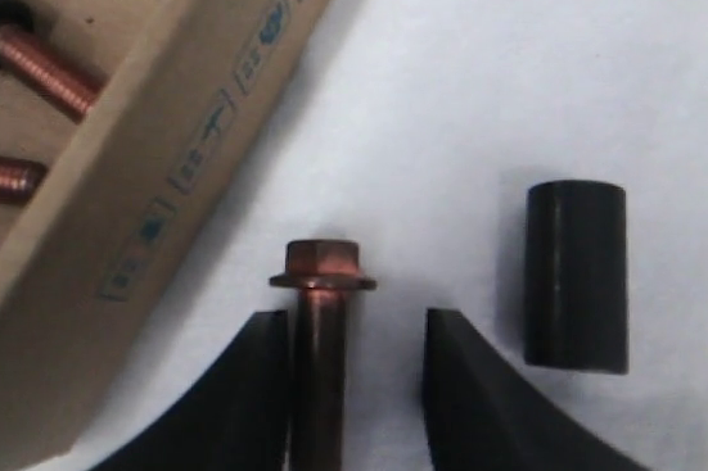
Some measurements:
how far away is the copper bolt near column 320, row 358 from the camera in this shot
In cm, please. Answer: about 11.4 cm
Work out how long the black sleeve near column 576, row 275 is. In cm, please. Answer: about 3.4 cm
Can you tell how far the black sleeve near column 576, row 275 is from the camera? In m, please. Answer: about 0.116 m
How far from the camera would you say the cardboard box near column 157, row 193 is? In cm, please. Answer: about 10.8 cm
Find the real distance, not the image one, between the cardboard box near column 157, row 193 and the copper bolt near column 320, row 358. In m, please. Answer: about 0.041 m
